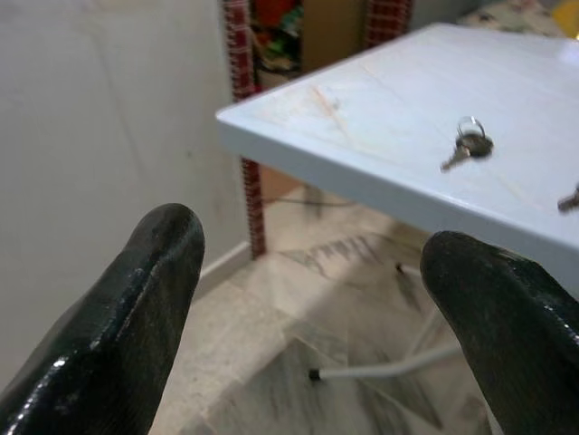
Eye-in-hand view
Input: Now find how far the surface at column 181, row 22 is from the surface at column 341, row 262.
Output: Best guess: 34 inches.
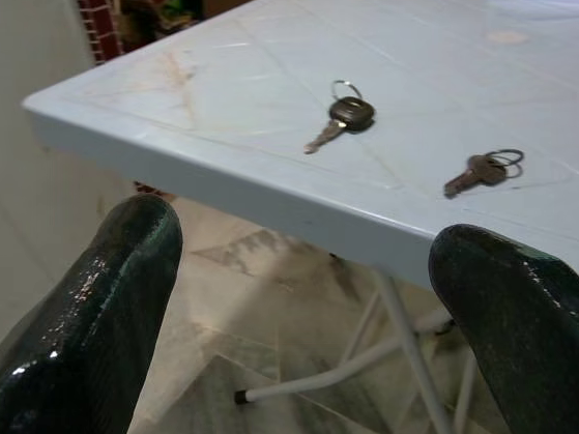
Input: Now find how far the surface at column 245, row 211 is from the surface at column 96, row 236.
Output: Best guess: 9 inches.
